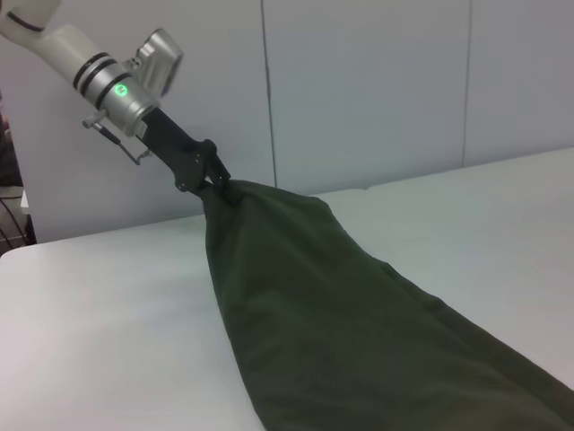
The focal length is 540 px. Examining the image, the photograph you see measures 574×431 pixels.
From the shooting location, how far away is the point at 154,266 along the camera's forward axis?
728 mm

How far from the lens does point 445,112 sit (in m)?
1.027

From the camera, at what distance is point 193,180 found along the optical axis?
68.5cm

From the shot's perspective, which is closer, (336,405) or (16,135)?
(336,405)

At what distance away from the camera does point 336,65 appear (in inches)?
36.49

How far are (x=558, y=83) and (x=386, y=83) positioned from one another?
1.236 ft

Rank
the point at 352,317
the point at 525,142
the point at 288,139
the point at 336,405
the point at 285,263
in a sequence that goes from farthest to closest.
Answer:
the point at 525,142 > the point at 288,139 > the point at 285,263 > the point at 352,317 > the point at 336,405

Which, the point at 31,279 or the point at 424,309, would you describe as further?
the point at 31,279

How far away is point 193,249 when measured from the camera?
0.778m

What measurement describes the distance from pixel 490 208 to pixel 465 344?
39.7 cm

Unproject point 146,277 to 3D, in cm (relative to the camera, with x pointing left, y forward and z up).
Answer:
(18.6, 69.6, -7.8)

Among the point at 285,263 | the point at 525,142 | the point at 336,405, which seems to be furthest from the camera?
the point at 525,142

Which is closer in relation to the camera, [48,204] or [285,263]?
[285,263]

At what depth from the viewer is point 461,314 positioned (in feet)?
1.797

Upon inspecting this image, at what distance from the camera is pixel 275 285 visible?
24.50 inches

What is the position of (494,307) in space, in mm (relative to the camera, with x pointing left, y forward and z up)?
(-205, 555, -92)

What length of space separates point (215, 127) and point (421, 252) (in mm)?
406

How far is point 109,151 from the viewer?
86.7 centimetres

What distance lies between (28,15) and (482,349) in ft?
1.932

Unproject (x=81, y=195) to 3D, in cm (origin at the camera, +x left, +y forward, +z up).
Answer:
(33.9, 88.0, 3.5)

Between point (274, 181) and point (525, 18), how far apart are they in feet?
1.805

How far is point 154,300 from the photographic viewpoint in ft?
2.083

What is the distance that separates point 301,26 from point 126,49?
277 millimetres
